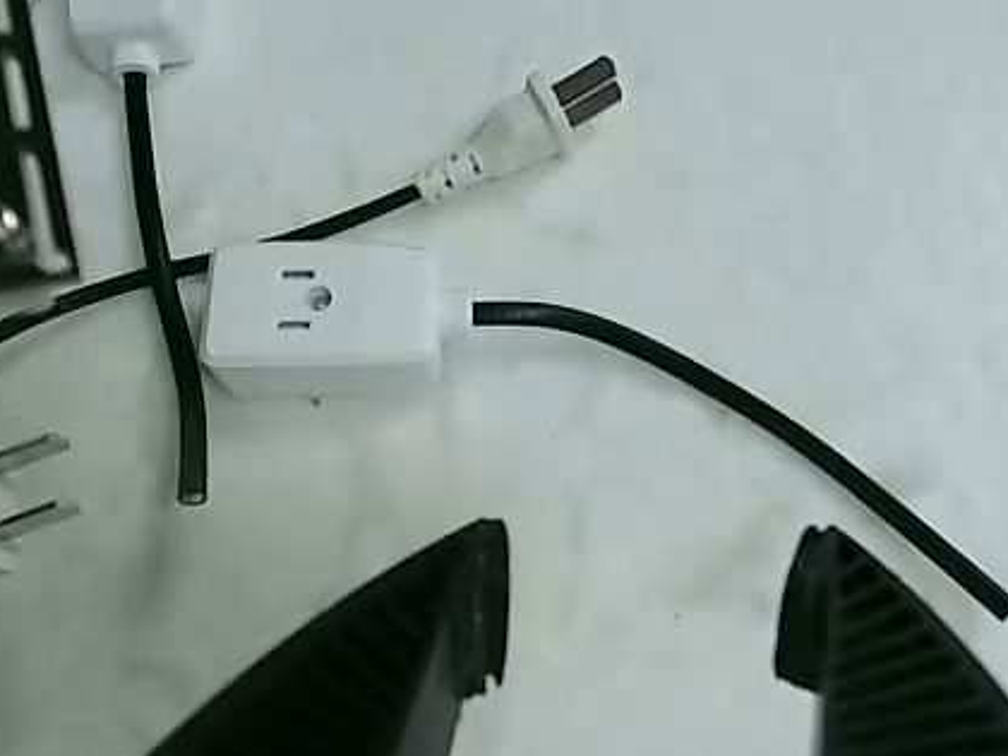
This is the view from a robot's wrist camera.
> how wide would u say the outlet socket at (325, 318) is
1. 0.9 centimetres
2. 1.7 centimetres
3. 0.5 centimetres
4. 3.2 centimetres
4
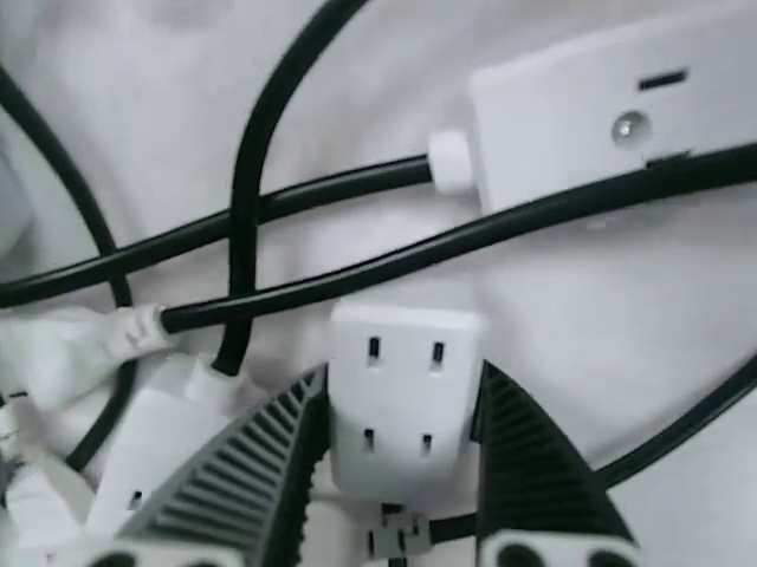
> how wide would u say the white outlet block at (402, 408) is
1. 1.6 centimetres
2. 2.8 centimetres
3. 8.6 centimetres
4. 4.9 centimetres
2
